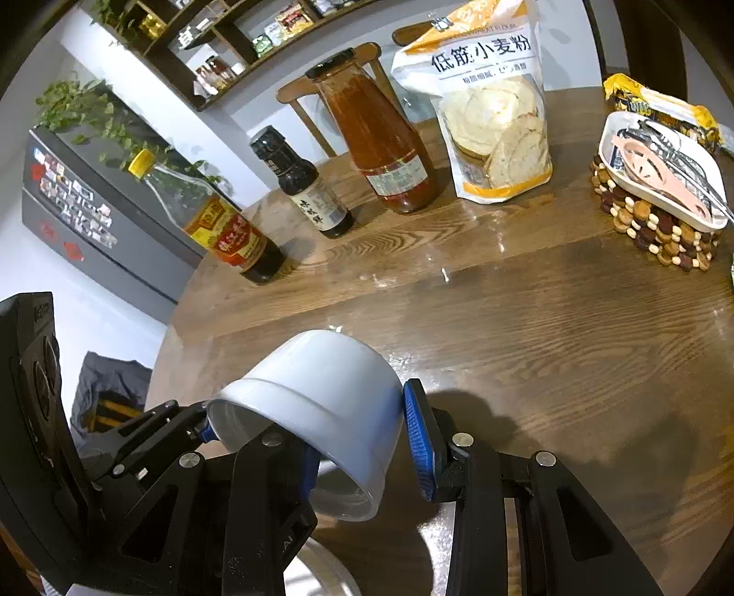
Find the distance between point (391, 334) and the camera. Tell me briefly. The range from the camera to point (391, 334) is 9.5 inches.
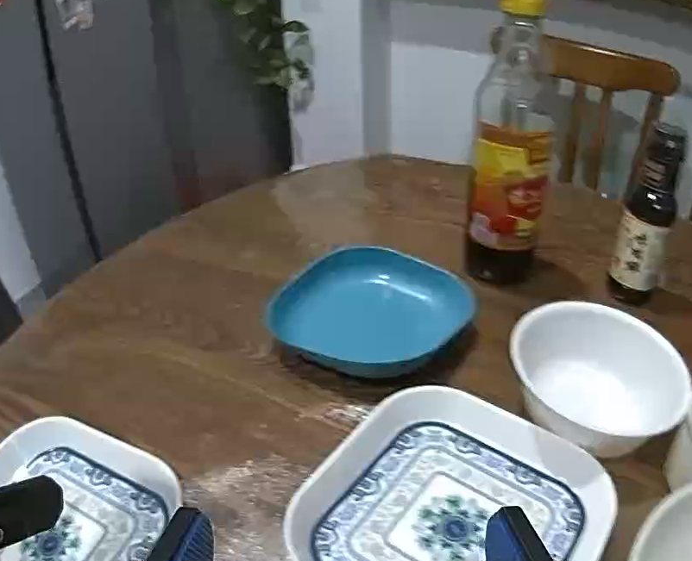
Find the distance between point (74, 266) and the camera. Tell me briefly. The range from the camera to point (74, 266) is 63.8 inches.
